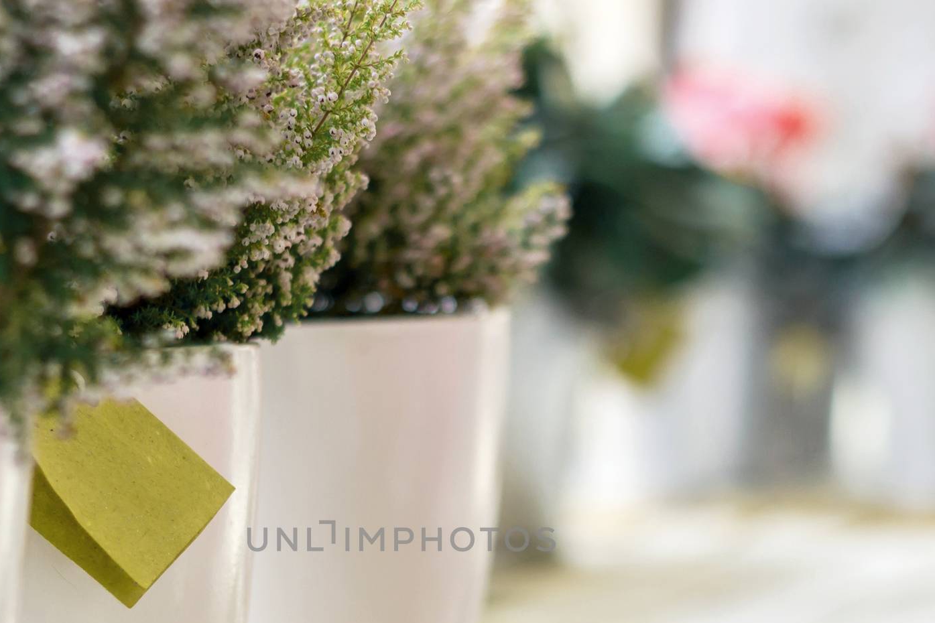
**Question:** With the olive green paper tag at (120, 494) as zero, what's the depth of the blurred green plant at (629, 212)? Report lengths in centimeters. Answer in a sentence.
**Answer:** From the camera, the blurred green plant at (629, 212) is more distant than the olive green paper tag at (120, 494) by 69.4 centimeters.

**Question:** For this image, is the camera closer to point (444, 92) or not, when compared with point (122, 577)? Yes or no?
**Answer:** no

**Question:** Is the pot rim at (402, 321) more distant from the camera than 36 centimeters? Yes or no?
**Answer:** yes

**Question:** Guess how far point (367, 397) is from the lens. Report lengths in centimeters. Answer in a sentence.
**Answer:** Point (367, 397) sits 71.9 centimeters from the camera.

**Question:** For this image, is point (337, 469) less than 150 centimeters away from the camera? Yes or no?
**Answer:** yes

